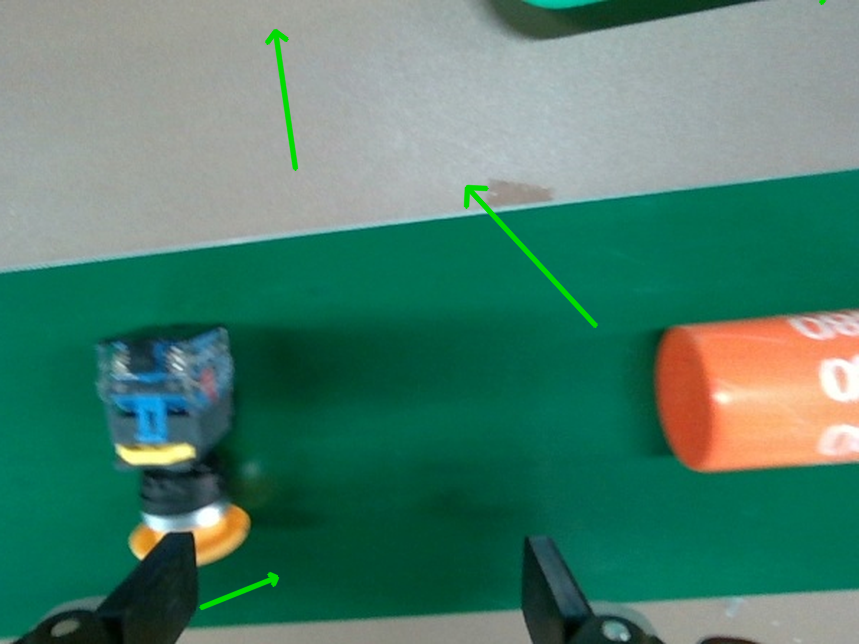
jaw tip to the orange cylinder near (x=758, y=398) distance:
12 cm
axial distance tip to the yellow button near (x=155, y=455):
1 cm
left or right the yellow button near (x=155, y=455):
Left
